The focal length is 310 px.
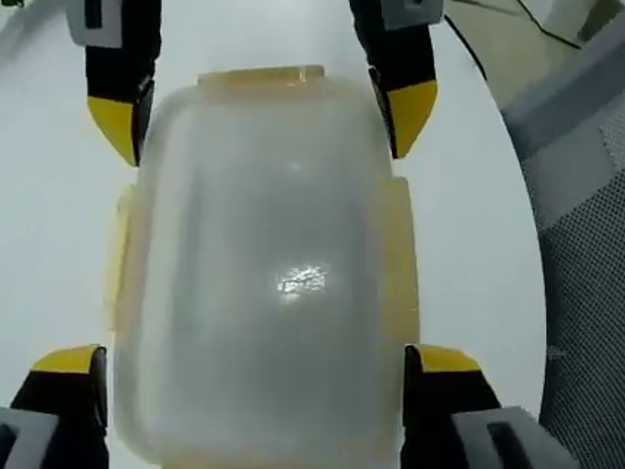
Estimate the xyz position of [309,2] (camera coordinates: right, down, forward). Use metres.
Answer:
(0.006, -0.235, 0.250)

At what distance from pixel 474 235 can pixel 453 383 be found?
12.9 cm

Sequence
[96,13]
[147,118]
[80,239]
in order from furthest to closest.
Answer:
[80,239], [147,118], [96,13]

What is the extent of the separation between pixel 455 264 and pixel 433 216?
0.112ft

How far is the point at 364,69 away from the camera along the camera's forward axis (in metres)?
0.222

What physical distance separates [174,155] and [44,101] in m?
0.247

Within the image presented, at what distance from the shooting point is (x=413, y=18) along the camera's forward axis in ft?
0.248

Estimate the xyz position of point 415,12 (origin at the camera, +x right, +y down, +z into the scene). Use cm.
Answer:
(3.5, -6.7, 7.4)

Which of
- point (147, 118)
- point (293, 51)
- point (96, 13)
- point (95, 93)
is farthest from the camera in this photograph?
point (293, 51)

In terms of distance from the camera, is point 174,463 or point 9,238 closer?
point 174,463

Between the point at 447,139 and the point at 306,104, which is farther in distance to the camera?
the point at 447,139

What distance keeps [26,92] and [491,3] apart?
8.565 ft

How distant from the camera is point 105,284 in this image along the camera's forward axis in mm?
171

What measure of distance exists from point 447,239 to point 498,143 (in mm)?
99

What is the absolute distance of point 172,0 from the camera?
0.845 ft

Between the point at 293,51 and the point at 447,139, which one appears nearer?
the point at 447,139

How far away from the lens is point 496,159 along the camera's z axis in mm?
202

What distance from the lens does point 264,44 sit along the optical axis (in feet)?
0.753

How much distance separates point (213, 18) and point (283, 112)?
0.626ft

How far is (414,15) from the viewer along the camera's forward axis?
0.075 meters

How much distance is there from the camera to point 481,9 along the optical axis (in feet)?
4.625

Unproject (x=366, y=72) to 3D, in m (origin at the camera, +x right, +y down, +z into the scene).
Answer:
(0.047, -0.129, 0.222)

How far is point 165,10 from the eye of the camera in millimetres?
252
